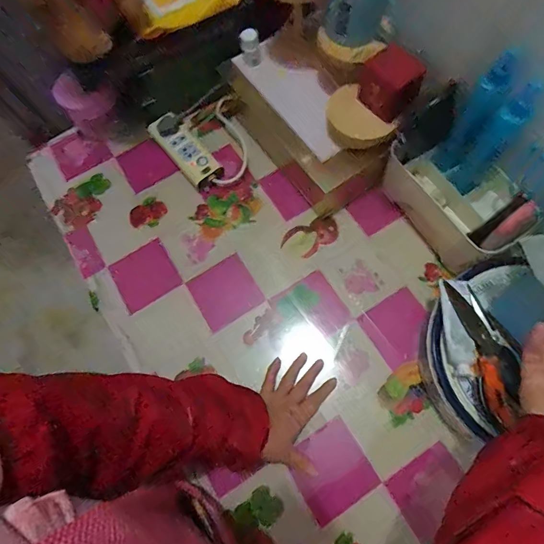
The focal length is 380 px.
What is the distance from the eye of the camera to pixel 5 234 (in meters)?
0.551

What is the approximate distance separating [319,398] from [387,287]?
0.198 meters

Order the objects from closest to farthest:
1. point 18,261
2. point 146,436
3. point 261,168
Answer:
1. point 146,436
2. point 18,261
3. point 261,168

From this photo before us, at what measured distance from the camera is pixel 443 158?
53.9 cm

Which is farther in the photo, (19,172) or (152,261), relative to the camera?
(152,261)

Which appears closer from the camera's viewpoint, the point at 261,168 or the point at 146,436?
the point at 146,436

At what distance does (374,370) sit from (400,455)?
0.115m

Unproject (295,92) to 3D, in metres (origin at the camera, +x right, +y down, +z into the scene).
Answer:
(0.042, -0.311, 0.650)

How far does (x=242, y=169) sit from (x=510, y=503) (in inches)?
22.37

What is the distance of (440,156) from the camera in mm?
540

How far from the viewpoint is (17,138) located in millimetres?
689

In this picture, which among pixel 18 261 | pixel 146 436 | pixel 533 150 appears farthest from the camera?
pixel 18 261

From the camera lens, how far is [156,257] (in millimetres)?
646

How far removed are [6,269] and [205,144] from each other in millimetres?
363

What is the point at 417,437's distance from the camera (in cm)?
52.8

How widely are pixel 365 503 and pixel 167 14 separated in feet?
2.437

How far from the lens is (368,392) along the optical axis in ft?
1.834

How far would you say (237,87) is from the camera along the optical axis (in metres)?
0.713

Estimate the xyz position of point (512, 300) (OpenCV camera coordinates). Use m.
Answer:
(0.315, 0.037, 0.492)

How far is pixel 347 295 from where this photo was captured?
60.3cm

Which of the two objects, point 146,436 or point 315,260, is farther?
point 315,260

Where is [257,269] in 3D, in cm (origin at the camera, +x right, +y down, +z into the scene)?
(-2.3, -0.5, 63.6)

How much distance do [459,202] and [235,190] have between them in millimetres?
364
